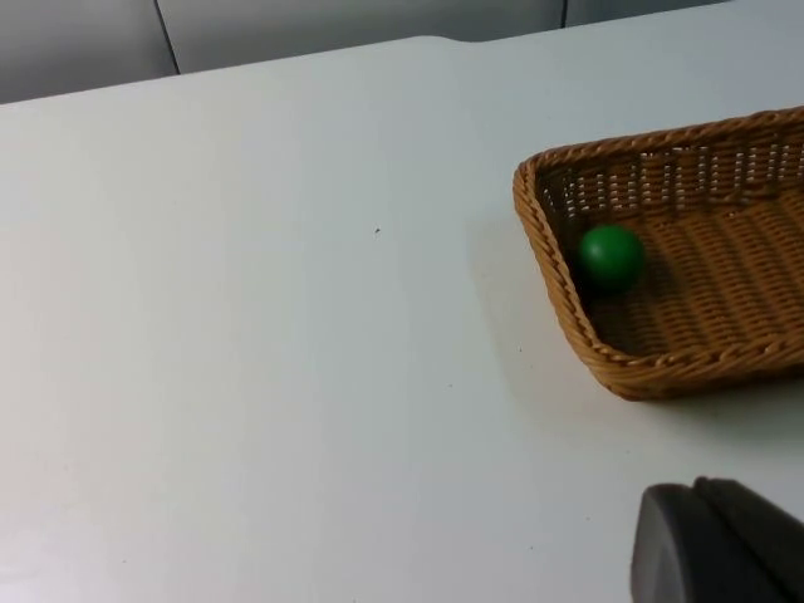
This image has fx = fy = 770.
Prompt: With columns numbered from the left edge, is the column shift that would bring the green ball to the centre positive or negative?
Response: Negative.

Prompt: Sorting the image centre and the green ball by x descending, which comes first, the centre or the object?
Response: The object.

